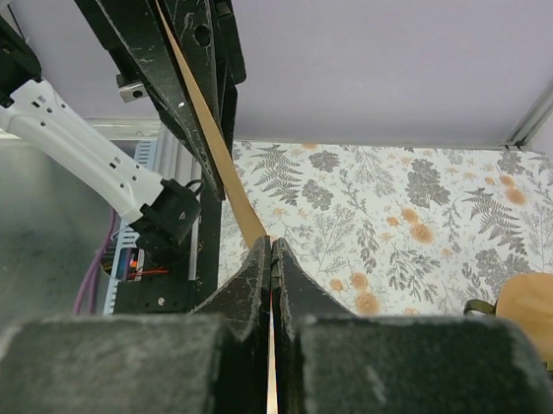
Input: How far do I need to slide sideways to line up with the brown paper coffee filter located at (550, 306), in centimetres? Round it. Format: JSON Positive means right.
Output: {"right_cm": 28}
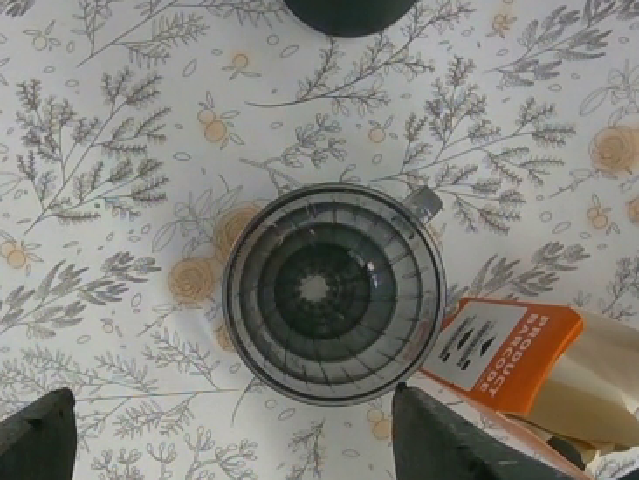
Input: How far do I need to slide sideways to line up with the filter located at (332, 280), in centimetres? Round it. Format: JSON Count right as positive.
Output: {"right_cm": 5}
